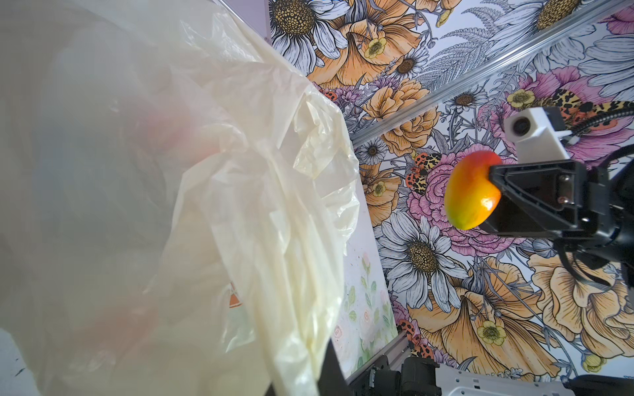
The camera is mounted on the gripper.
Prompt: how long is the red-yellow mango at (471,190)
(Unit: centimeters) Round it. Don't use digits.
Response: eight centimetres

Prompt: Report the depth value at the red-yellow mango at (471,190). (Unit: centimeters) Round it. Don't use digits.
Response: twenty-three centimetres

